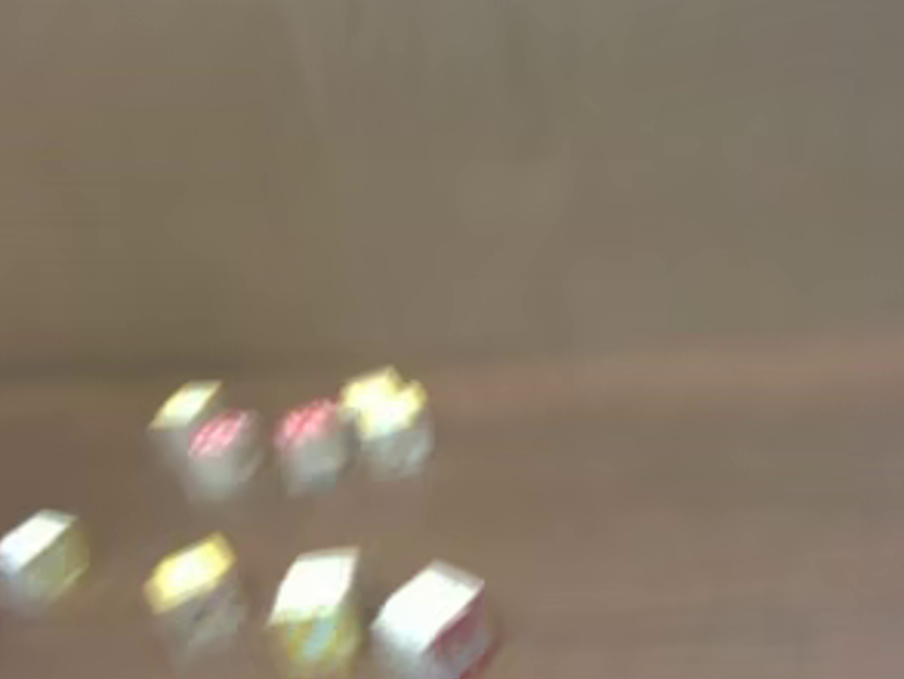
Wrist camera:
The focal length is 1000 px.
Quick check: width of the block at (316, 615)? 0.036 m
At what distance from the camera does the block at (316, 615) appear? 0.413 m
